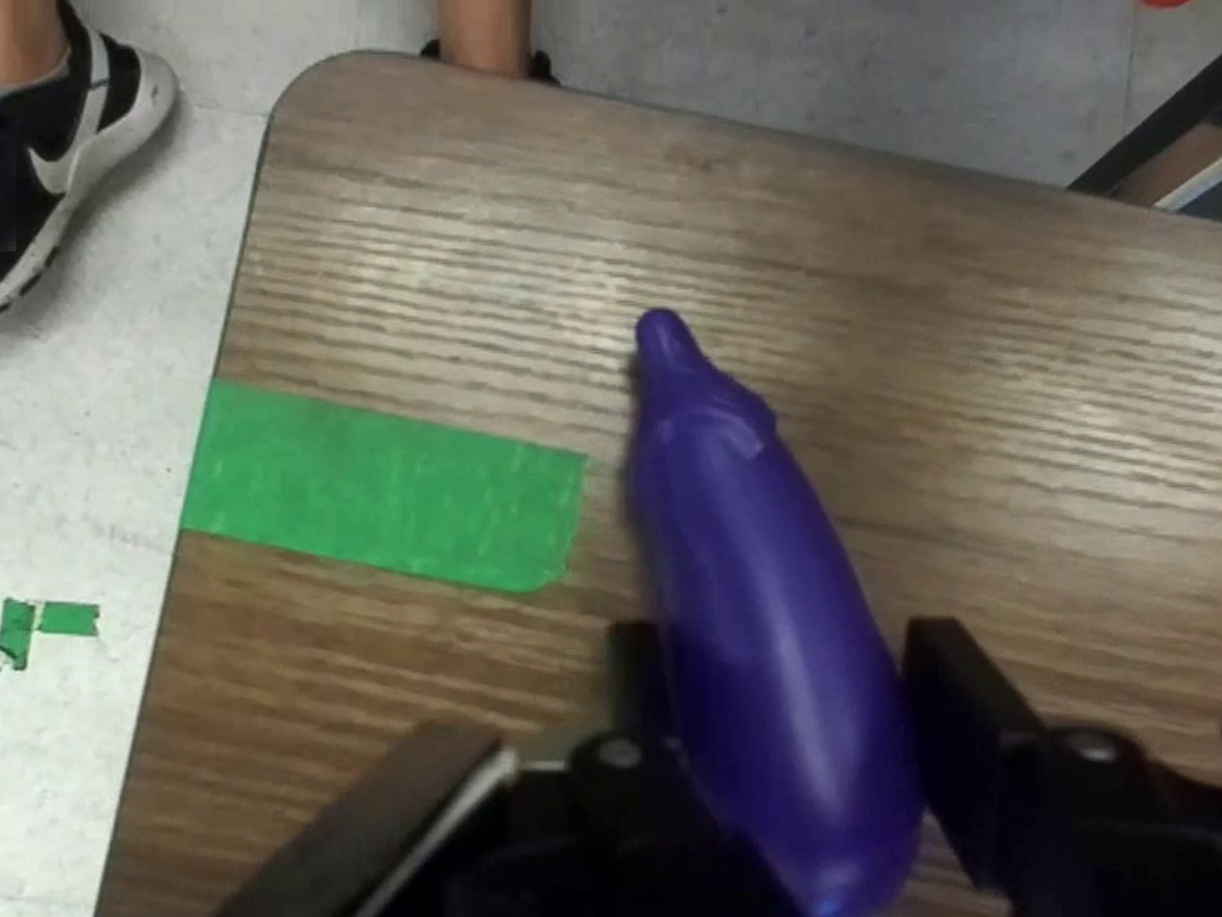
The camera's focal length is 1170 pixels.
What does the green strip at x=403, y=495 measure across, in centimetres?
2.5 centimetres
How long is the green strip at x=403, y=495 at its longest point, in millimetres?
63 millimetres
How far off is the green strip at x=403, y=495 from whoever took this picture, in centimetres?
19.0 centimetres
